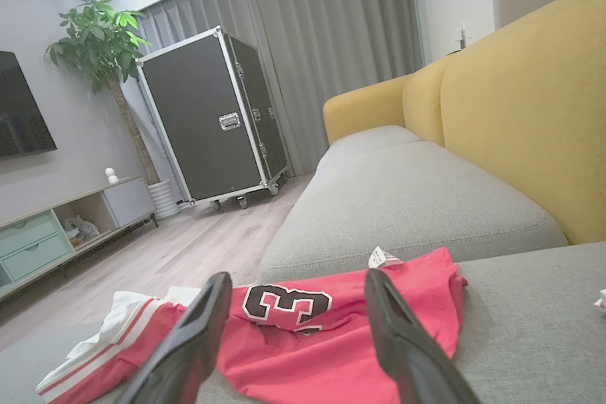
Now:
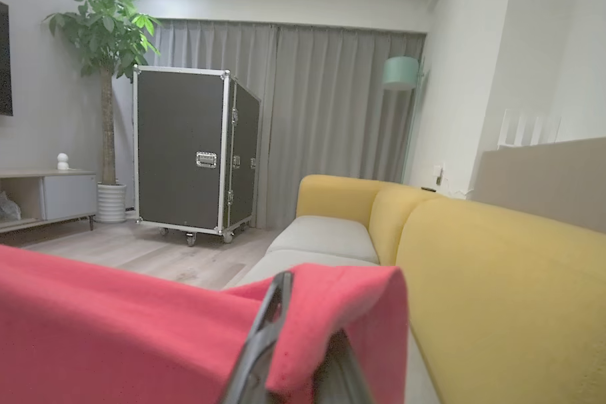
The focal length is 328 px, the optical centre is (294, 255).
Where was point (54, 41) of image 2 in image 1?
[60, 70]
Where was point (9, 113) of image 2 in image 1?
[52, 147]
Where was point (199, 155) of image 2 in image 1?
[221, 120]
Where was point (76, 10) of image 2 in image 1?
[66, 34]
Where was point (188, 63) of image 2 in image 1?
[177, 40]
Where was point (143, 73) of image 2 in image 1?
[145, 64]
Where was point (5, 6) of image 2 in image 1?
[11, 54]
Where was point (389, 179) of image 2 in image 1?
[411, 70]
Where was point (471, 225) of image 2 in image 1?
[504, 35]
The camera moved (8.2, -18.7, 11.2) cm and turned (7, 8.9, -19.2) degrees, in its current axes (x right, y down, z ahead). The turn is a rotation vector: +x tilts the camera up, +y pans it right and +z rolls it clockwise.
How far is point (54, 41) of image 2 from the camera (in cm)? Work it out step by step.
Match in image 1: (60, 70)
Lens distortion: too large to triangulate
Estimated depth ≈ 249.6 cm
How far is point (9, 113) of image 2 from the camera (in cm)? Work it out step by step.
Match in image 1: (52, 147)
Lens distortion: too large to triangulate
Estimated depth ≈ 217.8 cm
